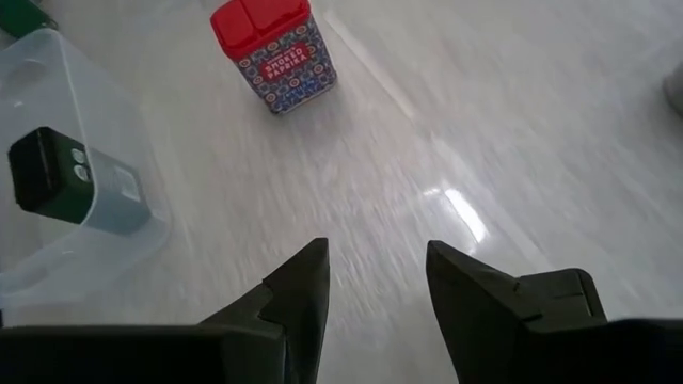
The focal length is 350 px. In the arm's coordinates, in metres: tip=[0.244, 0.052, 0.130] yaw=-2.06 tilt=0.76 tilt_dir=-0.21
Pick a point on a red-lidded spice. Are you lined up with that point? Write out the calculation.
Red-lidded spice: pixel (275, 52)
Where the gripper would land if it went straight down: (415, 291)
Error right in the picture ≈ -0.081 m
Error up in the picture ≈ 0.158 m
Picture right, in the arm's axes = (cos(yaw), sin(yaw)) = (cos(-2.06), sin(-2.06)) = (-0.470, -0.883)
Picture up, in the arm's axes = (-sin(yaw), cos(yaw)) = (0.883, -0.470)
Move = error right * picture right + error up * picture up = -0.081 * (-0.470, -0.883) + 0.158 * (0.883, -0.470) = (0.178, -0.003) m
Target = tip + move = (0.244, 0.052) + (0.178, -0.003) = (0.422, 0.049) m
Length of the move = sqrt(0.178^2 + (-0.003)^2) = 0.178 m
Lined up (within 0.02 m)? 0.178 >= 0.02, so no
